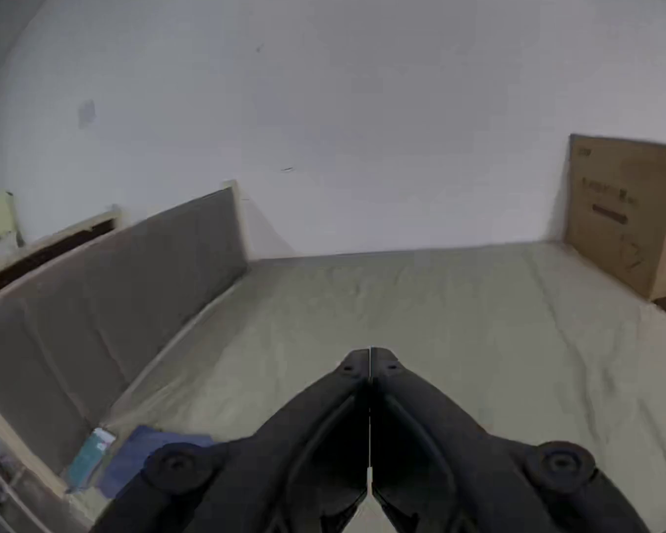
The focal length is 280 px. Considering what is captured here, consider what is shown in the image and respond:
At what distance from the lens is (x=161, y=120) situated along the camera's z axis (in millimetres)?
1124

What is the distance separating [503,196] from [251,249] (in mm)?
1161

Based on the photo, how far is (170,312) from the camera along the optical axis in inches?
30.18

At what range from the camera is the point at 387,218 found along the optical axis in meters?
1.134

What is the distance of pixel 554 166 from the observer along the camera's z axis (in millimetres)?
884

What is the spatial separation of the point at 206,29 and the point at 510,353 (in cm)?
168.9

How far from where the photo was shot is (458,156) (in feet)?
3.172

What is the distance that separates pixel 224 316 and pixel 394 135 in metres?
0.901

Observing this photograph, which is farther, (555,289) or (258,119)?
(258,119)

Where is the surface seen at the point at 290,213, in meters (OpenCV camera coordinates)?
(-0.188, -0.230, 1.203)

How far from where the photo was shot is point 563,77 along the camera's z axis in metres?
0.698

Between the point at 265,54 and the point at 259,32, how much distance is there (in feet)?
0.383

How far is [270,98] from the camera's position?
1008mm

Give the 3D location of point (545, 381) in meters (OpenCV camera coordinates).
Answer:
(0.418, 0.249, 0.427)

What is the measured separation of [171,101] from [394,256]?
4.288 ft

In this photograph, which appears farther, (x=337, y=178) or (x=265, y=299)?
(x=337, y=178)

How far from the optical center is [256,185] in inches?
46.40

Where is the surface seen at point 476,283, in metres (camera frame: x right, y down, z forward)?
(0.465, 0.064, 0.831)

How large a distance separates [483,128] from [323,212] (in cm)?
75.4

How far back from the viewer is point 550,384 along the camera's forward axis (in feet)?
1.362
